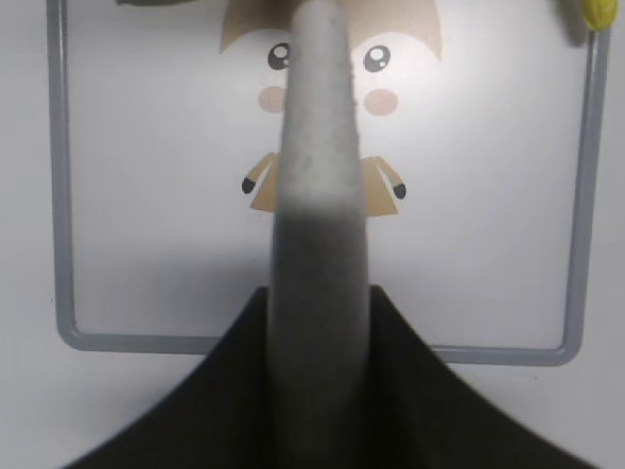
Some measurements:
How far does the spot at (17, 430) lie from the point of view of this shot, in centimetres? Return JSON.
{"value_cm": 24.6}
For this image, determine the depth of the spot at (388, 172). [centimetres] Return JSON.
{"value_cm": 21.0}
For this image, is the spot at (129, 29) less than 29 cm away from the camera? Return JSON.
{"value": true}
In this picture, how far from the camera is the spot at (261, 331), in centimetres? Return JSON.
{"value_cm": 9.7}
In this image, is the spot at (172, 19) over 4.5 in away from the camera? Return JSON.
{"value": true}
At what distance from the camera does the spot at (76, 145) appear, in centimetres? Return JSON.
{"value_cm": 21.8}
